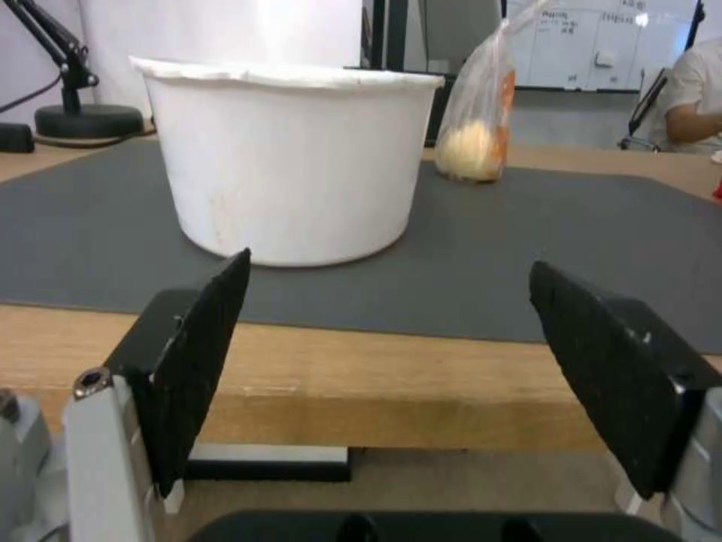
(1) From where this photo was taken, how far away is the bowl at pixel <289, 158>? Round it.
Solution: 20 centimeters
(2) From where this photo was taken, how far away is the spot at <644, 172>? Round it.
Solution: 58 centimeters
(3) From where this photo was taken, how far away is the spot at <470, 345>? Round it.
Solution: 19 centimeters
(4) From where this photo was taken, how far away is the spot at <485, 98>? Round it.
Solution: 43 centimeters
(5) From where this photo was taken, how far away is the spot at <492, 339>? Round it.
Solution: 19 centimeters
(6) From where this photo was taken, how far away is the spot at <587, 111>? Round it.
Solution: 296 centimeters
